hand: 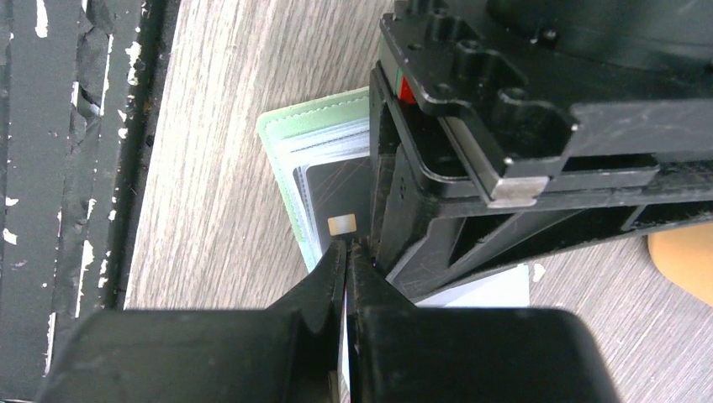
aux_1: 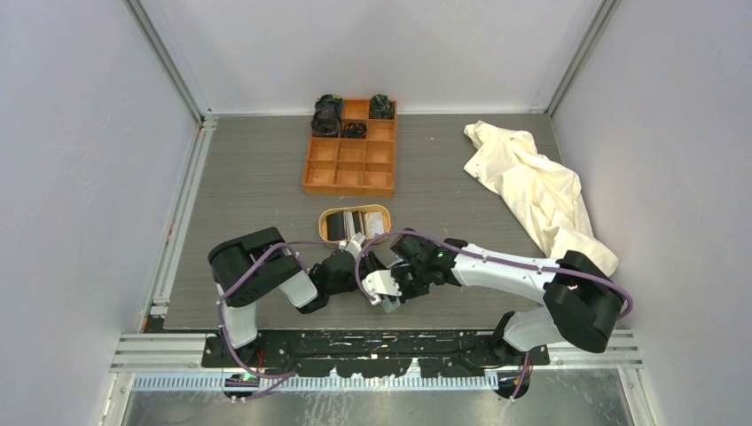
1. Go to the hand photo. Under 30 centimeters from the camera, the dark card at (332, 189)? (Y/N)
Y.
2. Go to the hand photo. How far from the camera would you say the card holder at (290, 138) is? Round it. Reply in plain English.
About 14 centimeters.
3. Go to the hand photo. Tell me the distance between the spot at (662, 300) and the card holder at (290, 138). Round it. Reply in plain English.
About 23 centimeters, straight-line.
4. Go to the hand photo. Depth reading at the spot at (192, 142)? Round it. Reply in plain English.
It's roughly 14 centimeters from the lens.
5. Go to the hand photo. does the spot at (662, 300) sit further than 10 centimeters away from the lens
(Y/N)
Y.
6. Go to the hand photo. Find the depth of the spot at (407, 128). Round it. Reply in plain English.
The camera is 8 centimeters from the spot at (407, 128).
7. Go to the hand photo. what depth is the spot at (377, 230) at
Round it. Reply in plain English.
13 centimeters, roughly.
